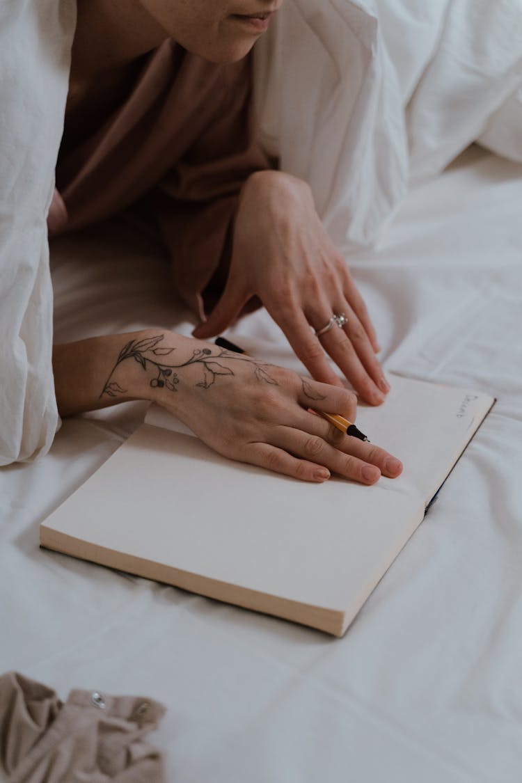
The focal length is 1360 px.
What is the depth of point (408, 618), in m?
0.76
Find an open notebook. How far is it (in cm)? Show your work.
Position in the image: (269, 511)
Opposite edges: (43, 545), (444, 479)
Apparent span = sqrt((444 - 43)^2 + (545 - 479)^2) = 406 px
Physical span ≈ 24.4 cm
Depth = focal length * physical span / apparent span = 1360 * 24.4 / 406 = 81.7 cm
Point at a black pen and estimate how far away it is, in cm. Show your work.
Position in the image: (329, 417)
Opposite edges: (217, 337), (369, 440)
Apparent span = sqrt((369 - 217)^2 + (440 - 337)^2) = 184 px
Physical span ≈ 11.8 cm
Depth = focal length * physical span / apparent span = 1360 * 11.8 / 184 = 87.2 cm
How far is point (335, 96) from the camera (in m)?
1.10
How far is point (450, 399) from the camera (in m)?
0.94
